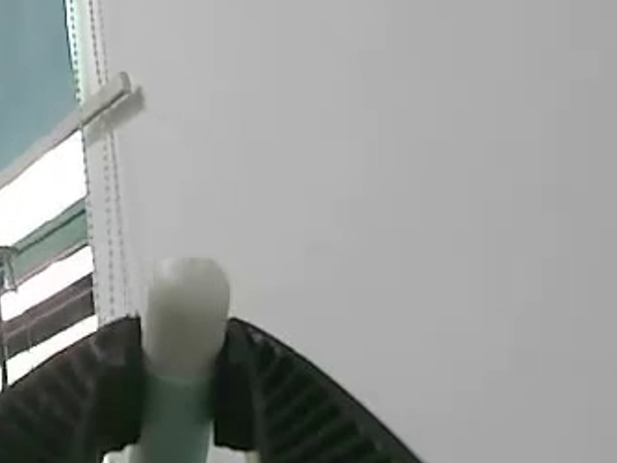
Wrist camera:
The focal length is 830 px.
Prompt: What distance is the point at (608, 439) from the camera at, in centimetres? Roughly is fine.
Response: 50 cm.

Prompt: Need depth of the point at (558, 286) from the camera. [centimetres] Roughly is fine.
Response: 53 cm.

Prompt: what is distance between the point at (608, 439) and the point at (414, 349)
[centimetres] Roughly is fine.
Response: 13 cm.

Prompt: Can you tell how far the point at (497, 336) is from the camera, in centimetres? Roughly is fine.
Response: 55 cm.

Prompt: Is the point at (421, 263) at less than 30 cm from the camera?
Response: No.

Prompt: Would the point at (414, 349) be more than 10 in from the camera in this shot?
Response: Yes.

